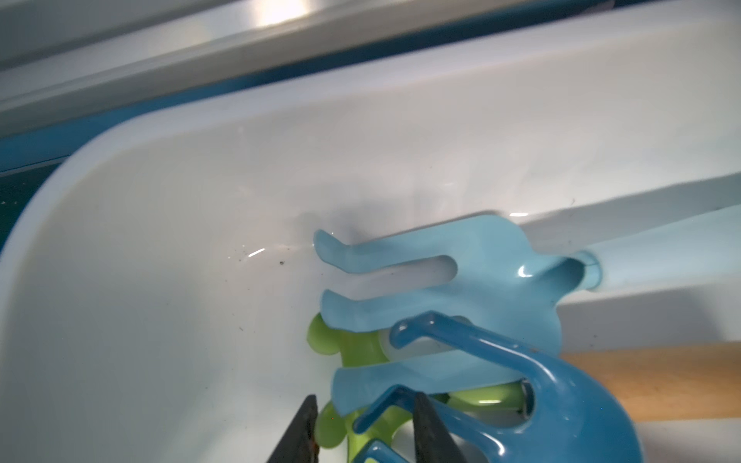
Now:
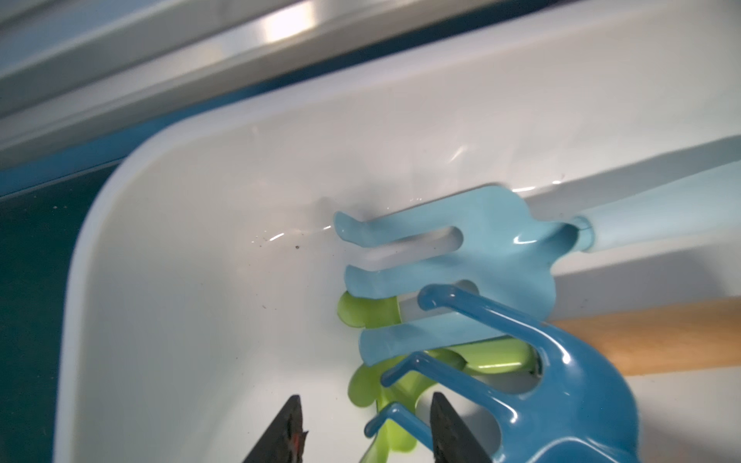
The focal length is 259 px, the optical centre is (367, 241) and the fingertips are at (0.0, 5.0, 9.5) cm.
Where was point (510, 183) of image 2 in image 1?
[508, 211]
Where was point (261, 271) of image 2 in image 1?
[238, 291]
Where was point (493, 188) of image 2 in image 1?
[490, 217]
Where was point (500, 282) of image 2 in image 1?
[498, 319]
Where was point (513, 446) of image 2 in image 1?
out of view
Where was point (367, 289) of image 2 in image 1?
[348, 320]
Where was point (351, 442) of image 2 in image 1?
out of view
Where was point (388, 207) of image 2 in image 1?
[379, 230]
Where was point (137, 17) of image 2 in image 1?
out of view
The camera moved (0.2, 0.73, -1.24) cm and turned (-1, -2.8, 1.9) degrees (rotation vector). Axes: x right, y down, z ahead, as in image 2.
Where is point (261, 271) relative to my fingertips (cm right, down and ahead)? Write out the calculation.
Match in image 1: (238, 291)
Lens distortion: small
With the camera's turn undone = (238, 291) rotated by (1, 2.8, -1.9) degrees = (255, 289)
Shift in y = 289 − 271 = 18 px
Pixels from centre = 289 − 241 = 48 px
Depth = (focal length × move down − pixels from centre × move ahead) ÷ shift = (259 × 0.73 − 48 × (-1.24)) ÷ 18 = (189.07 − (-59.52)) ÷ 18 = 248.59 ÷ 18 = 13.8 cm
Right of the camera = (x − centre x) × depth ÷ focal length = (261 − 367) × 13.8 ÷ 259 = -5.6 cm
Down from the camera = (y − centre y) × depth ÷ focal length = (271 − 241) × 13.8 ÷ 259 = 1.6 cm
Offset = (right, down, depth) − fingertips = (-5.6, 1.6, 13.8) − (0.0, 5.0, 9.5) = (-5.6, -3.4, 4.3) cm
Between the fingers? no
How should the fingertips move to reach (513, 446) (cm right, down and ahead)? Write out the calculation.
Match in image 1: out of view, so can't triangulate
Estimated depth ≈ 9.8 cm
Right of the camera ≈ 5.5 cm
Down from the camera ≈ 7.3 cm
Offset = (right, down, depth) − fingertips = (5.5, 7.3, 9.8) − (0.0, 5.0, 9.5) = (5.5, 2.3, 0.3) cm
Between the fingers? no
